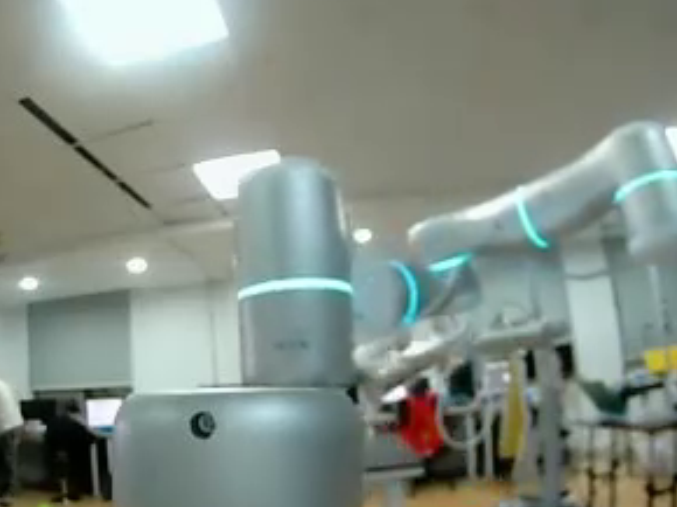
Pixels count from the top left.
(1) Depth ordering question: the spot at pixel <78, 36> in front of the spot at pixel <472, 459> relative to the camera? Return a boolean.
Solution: True
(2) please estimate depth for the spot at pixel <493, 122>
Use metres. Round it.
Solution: 3.2 metres.
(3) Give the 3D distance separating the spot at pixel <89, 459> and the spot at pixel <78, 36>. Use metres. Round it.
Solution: 4.3 metres.
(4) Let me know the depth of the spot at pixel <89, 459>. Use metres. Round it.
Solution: 4.4 metres.
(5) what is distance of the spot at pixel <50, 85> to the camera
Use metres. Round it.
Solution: 2.2 metres.
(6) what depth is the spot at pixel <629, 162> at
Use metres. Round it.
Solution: 0.6 metres.
